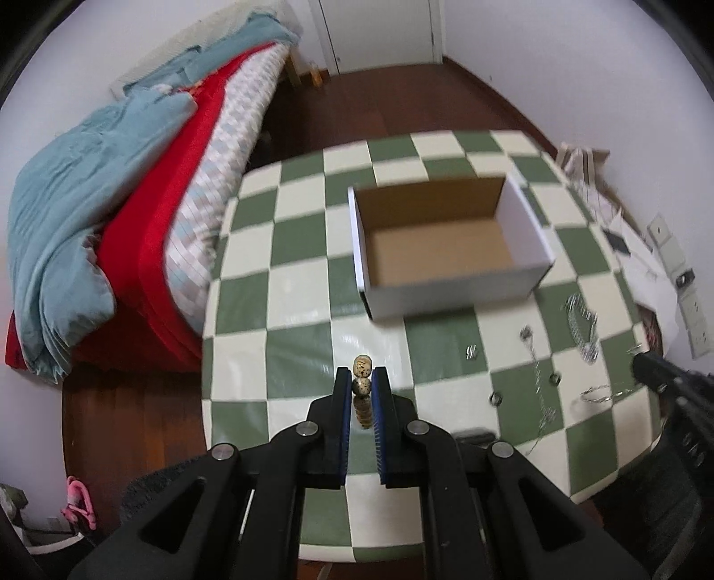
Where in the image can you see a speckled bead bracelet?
[362, 368]

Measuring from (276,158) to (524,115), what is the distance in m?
1.321

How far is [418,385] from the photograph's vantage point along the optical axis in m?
0.250

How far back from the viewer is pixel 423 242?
31.2 centimetres

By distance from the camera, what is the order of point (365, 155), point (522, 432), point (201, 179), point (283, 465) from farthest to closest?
point (201, 179), point (365, 155), point (522, 432), point (283, 465)

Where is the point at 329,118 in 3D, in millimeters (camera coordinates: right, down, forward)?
(-171, -1044, 1283)

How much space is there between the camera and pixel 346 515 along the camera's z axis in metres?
0.205

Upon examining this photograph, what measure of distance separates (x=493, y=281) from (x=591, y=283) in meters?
0.177

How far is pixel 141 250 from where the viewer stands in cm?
33.6

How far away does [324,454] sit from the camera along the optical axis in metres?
0.066

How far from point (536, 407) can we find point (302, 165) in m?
0.477

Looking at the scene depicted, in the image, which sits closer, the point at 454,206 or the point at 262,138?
the point at 454,206

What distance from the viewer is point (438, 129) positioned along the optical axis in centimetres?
109.6

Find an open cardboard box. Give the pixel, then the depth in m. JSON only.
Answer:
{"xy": [446, 243], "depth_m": 0.307}

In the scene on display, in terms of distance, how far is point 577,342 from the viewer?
23.3 cm

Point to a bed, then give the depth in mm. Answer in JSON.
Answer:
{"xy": [134, 201], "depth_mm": 408}

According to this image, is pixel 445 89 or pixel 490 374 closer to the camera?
pixel 490 374

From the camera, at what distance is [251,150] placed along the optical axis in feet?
1.896

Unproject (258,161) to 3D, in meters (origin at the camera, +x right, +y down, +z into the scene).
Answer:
(-0.522, -0.725, 1.201)

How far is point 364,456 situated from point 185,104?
0.971 metres
